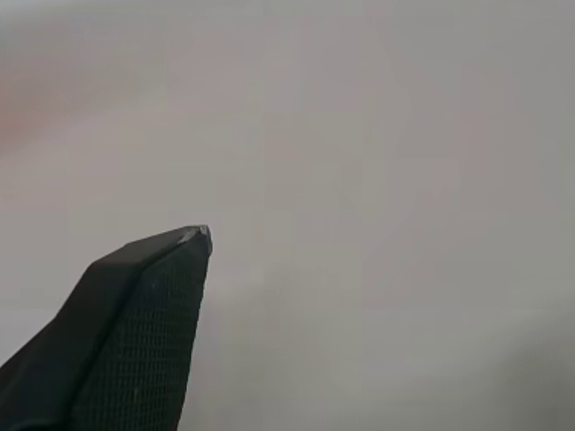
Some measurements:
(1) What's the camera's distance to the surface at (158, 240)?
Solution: Around 9.3 cm
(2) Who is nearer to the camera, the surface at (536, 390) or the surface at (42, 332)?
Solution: The surface at (42, 332)
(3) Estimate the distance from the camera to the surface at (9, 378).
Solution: Around 6.6 cm
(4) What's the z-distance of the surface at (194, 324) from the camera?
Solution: Around 9.3 cm
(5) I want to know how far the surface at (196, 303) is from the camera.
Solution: Around 9.4 cm
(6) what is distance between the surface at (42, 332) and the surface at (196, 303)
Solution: Around 2.7 cm
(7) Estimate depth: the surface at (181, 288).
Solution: Around 9.0 cm
